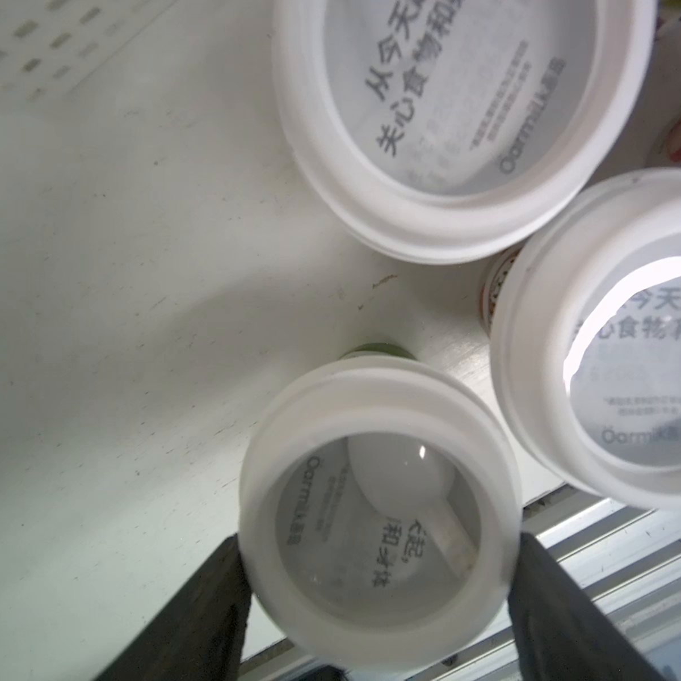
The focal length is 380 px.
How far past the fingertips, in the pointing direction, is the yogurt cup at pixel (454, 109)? 2.8 cm
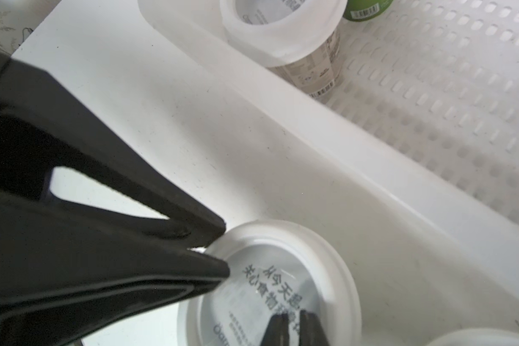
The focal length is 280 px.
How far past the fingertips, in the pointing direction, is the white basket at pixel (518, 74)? 12.4 cm
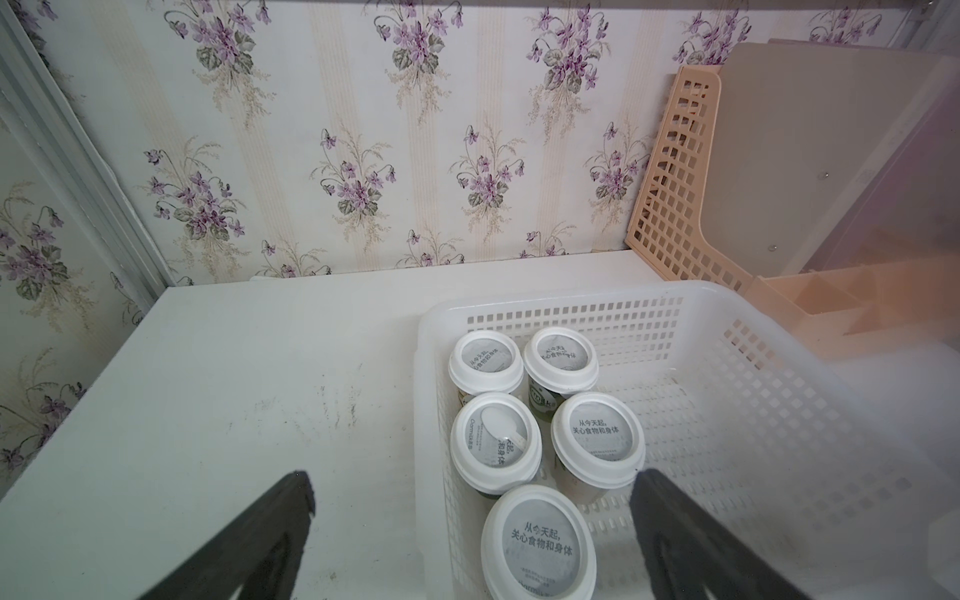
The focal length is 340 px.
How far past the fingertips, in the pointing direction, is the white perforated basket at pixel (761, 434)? 17.2 cm
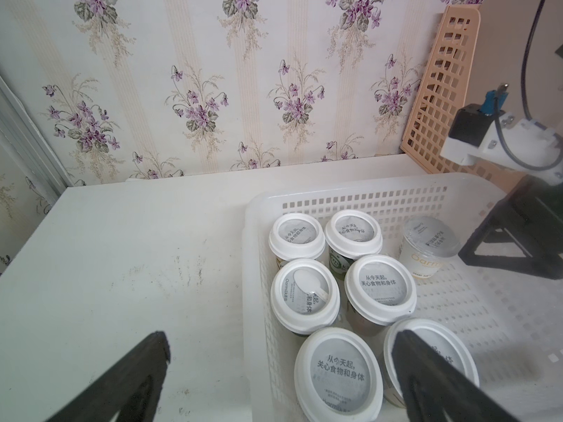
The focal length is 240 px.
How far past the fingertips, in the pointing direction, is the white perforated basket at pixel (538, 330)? 12.0 cm
